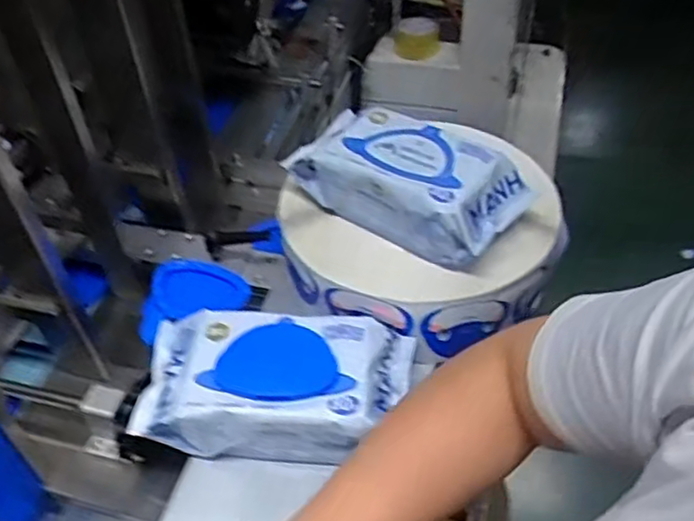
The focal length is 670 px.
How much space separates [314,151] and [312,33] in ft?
2.008

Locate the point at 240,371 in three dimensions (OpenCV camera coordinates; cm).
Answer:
(-8.4, 8.7, 53.1)

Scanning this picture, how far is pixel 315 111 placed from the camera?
42.79 inches

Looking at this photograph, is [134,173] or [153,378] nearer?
[153,378]

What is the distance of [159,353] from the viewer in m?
0.594

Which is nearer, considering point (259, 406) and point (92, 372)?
point (259, 406)

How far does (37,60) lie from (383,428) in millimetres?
387

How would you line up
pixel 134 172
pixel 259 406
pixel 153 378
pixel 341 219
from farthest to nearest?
pixel 134 172
pixel 341 219
pixel 153 378
pixel 259 406

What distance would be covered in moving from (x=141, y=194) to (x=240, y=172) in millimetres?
142

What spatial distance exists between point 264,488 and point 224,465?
0.038m

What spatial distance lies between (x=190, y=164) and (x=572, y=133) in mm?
2178

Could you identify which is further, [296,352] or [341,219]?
[341,219]

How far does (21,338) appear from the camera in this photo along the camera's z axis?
2.333ft

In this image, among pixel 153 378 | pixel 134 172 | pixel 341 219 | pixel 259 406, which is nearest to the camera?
pixel 259 406

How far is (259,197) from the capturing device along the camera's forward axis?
2.892ft

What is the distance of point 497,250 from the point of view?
0.602 meters

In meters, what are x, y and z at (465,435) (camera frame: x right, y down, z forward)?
(0.075, 0.111, 0.428)

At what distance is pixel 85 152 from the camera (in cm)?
58.3

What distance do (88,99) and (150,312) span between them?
27.7cm

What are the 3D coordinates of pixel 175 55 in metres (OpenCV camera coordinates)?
(-0.197, -0.235, 0.771)

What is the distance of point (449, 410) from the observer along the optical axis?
17.23 inches

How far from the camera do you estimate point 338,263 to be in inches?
23.61

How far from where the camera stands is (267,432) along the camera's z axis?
0.525 metres
